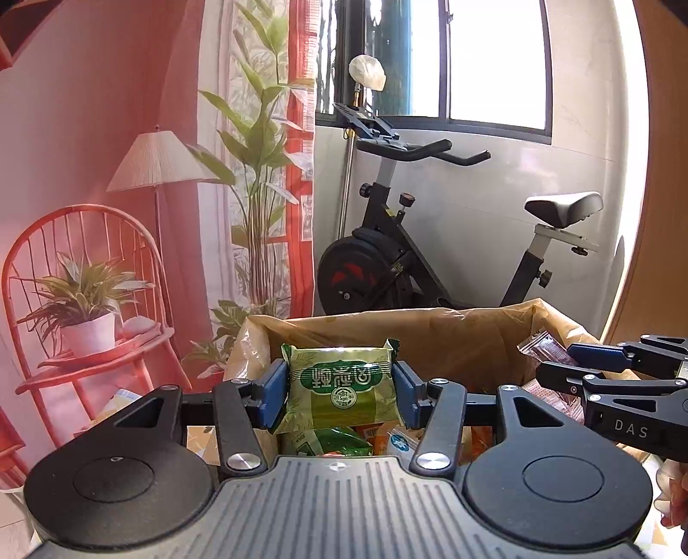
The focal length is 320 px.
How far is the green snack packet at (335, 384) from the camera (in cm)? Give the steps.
Physical size ~ 3.5 cm
Opposite edges: (334, 347), (338, 426)
Size in pixels = sqrt((338 - 334)**2 + (426 - 347)**2) = 79 px
Distance from the camera = focal length * physical size / size in pixels = 320 * 3.5 / 79 = 14.2 cm
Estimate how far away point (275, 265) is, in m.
0.940
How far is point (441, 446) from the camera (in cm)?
6.5
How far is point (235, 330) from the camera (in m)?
0.886
